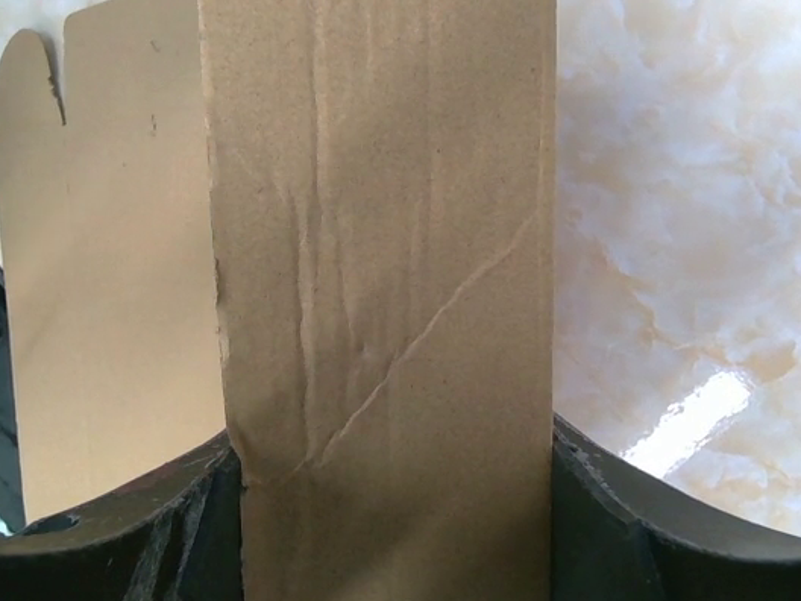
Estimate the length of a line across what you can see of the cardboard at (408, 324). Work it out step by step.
Real size ≈ 5.7 cm
Edges: (220, 324), (549, 324)
Apparent size = 549 − 220 = 329 px
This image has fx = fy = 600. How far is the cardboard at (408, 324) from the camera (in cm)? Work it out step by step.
Depth = focal length × real size ÷ apparent size = 600 × 5.7 ÷ 329 = 10.4 cm
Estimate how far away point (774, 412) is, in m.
0.259
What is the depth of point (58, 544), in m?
0.060
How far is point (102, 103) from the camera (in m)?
0.326
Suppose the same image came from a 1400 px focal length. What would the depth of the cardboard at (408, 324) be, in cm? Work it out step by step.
Depth = focal length × real size ÷ apparent size = 1400 × 5.7 ÷ 329 = 24.3 cm
